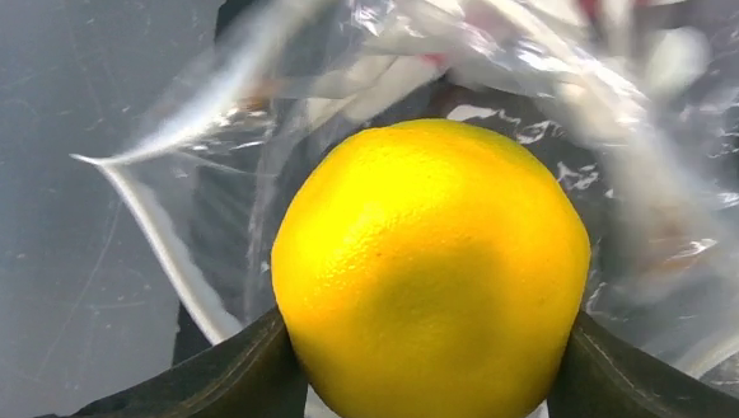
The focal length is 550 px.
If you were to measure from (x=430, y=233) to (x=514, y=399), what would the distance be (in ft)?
0.128

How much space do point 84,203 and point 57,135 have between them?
0.063 metres

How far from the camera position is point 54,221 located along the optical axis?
0.423 meters

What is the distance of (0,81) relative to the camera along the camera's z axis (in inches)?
18.79

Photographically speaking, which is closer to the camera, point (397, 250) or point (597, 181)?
point (397, 250)

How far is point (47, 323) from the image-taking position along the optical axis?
1.355 feet

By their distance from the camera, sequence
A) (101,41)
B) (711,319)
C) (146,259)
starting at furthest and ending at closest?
(101,41)
(146,259)
(711,319)

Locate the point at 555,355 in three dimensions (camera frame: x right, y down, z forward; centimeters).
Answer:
(3.9, 3.0, 11.0)

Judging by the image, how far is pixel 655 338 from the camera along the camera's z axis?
228 mm

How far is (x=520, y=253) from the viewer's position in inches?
3.96

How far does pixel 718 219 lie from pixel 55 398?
1.397 feet

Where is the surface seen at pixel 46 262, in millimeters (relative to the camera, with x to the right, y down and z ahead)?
(-229, 39, 422)

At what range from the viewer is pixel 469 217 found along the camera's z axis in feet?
0.327

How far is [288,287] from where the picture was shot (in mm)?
112

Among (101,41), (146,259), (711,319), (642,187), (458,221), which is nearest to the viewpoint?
(458,221)

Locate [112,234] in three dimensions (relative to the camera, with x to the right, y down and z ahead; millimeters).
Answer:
(-172, 18, 394)

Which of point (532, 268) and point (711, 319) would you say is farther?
point (711, 319)

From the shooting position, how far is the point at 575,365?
0.351 feet

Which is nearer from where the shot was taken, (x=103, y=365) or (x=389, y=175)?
(x=389, y=175)

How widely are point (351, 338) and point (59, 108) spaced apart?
0.412m

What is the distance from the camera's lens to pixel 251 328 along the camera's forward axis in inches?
4.62
